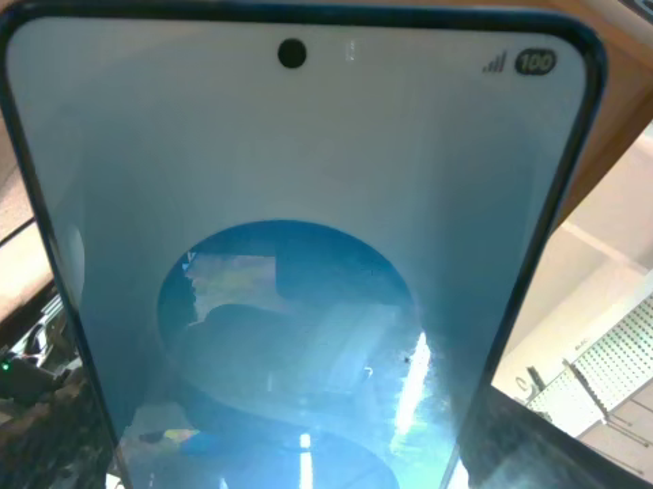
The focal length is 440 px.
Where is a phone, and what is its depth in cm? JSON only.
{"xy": [298, 162], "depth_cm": 6.1}
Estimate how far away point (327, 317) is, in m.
0.074
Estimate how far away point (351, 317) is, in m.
0.074
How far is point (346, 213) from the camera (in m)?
0.065
